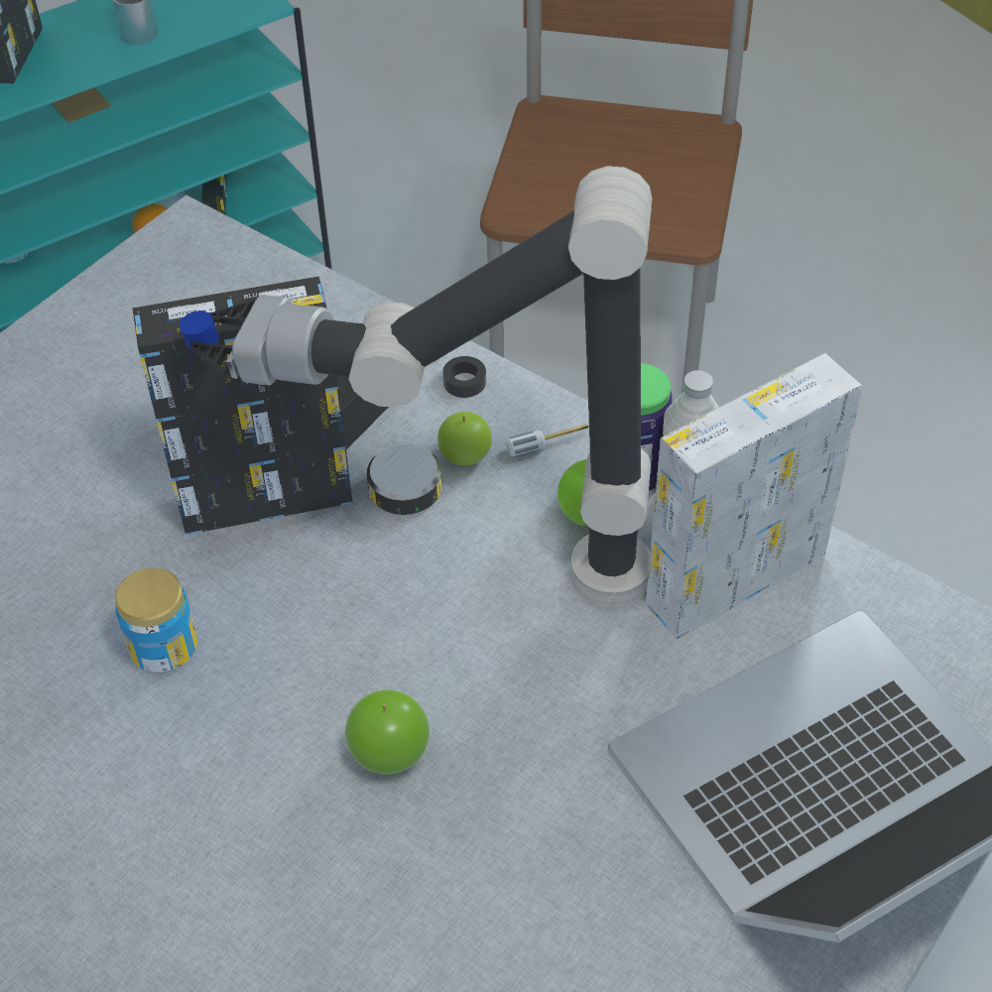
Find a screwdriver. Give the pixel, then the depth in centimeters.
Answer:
(534, 440), 188.7 centimeters

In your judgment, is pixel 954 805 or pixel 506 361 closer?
pixel 954 805

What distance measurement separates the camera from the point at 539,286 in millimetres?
1421

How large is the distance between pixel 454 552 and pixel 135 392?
47.0 centimetres

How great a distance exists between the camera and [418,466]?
1844mm

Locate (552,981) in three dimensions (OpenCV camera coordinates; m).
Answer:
(0.051, 0.443, 1.477)

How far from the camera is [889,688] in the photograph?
1663 mm

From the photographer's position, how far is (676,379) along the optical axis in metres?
3.299

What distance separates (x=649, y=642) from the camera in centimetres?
172.2

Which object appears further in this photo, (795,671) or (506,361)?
(506,361)

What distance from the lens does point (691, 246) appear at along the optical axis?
112.95 inches

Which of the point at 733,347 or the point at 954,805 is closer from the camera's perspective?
the point at 954,805

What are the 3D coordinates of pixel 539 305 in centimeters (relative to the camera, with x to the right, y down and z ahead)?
(9.2, -40.7, 345.1)

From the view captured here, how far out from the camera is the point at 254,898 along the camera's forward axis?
1536mm

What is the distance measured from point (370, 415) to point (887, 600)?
633mm

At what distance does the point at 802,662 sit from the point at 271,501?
2.003ft

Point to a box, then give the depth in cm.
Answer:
[240,425], 171.9 cm

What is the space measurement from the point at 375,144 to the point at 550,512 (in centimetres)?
218.4

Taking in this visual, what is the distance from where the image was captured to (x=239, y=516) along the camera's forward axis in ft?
5.991
